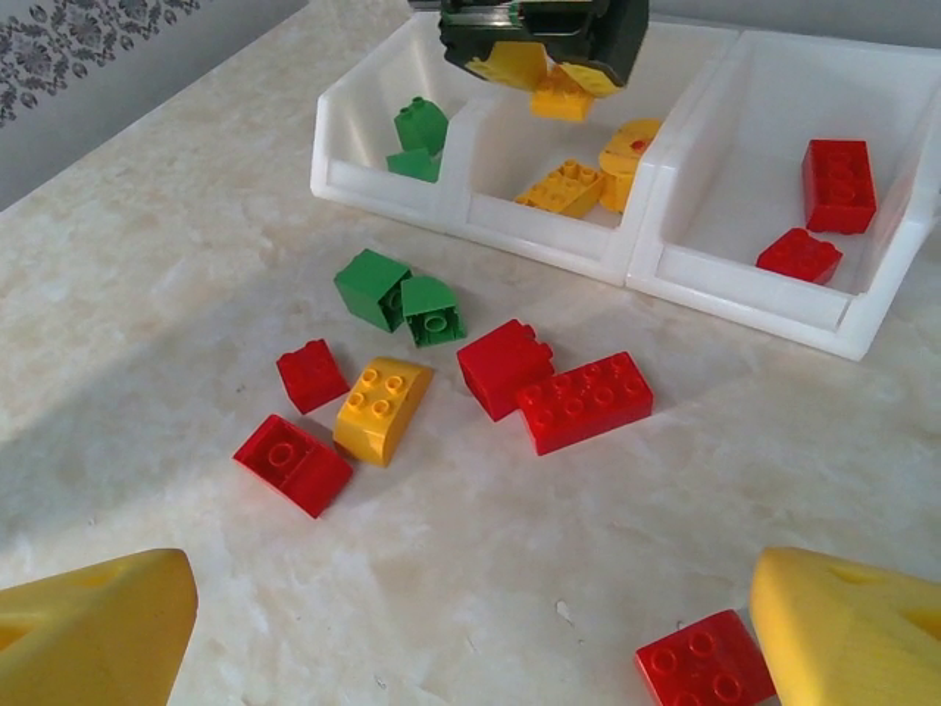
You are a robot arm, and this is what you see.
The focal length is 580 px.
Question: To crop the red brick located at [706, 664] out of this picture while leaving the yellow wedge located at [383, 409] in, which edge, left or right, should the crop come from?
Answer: Right.

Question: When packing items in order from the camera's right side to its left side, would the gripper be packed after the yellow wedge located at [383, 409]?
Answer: No.

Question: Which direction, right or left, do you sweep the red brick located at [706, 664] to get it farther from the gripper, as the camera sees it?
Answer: Right.

